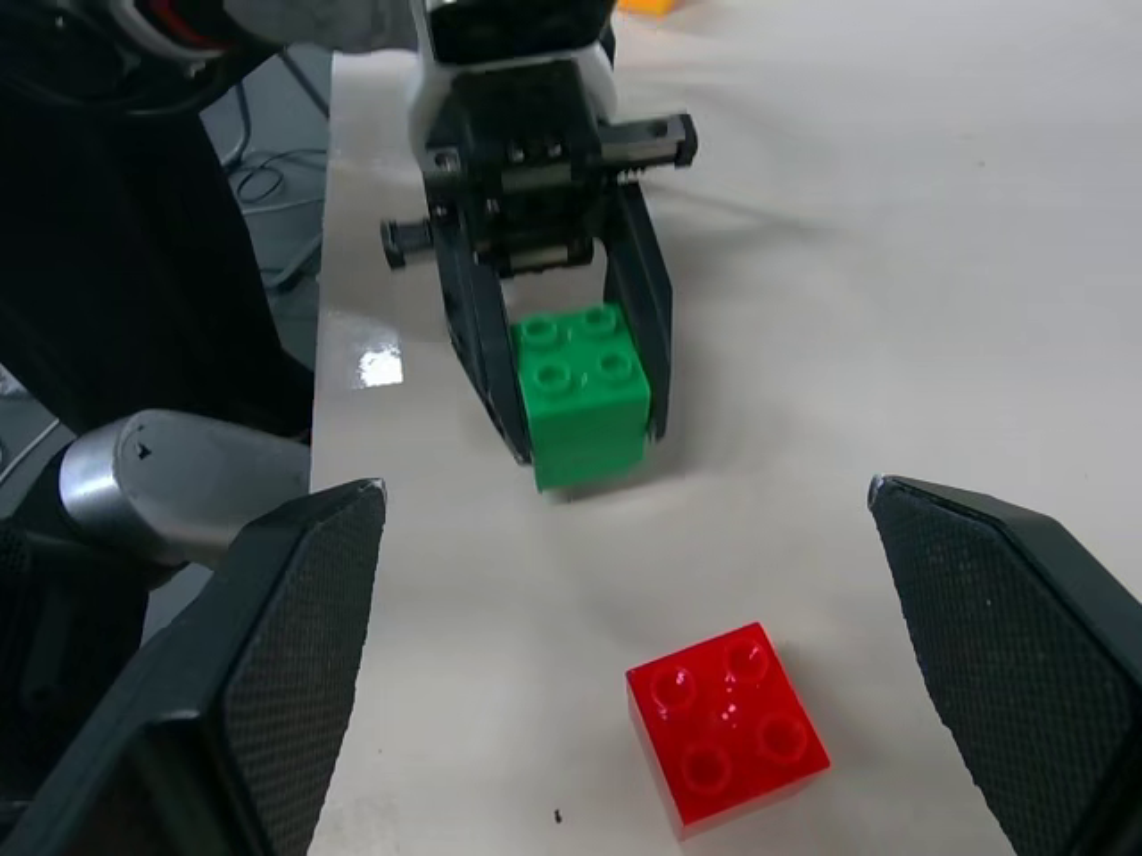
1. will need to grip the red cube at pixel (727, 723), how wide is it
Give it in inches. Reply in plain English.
My estimate is 1.2 inches.
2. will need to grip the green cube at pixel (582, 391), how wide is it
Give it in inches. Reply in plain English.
My estimate is 1.2 inches.
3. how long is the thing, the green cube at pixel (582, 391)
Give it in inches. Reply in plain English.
Somewhere around 1.8 inches.
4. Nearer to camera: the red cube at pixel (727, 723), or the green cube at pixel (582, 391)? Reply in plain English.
The red cube is closer.
